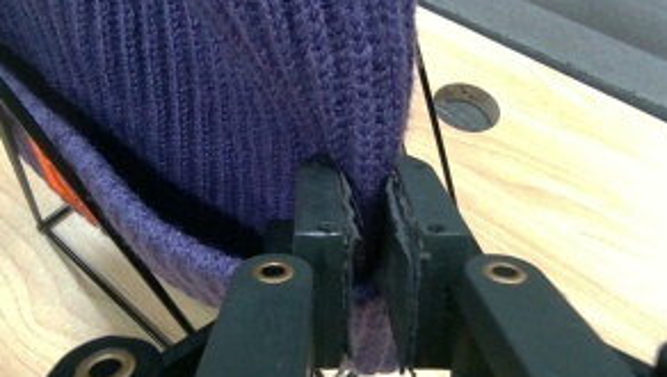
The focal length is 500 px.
Find the distance between the spot at (421, 286) and the spot at (186, 161).
[A] 9 cm
[B] 4 cm
[C] 1 cm
[D] 2 cm

[A] 9 cm

Which lies at a shorter distance from the camera: the spot at (617, 268) or the spot at (341, 126)?
[A] the spot at (617, 268)
[B] the spot at (341, 126)

[B] the spot at (341, 126)

Which sits in front relative to the camera, the spot at (224, 275) or the spot at (199, 115)?
[A] the spot at (199, 115)
[B] the spot at (224, 275)

[B] the spot at (224, 275)

What depth would a depth sensor at the camera report for the spot at (186, 161)?
[A] 8 cm
[B] 15 cm

[B] 15 cm

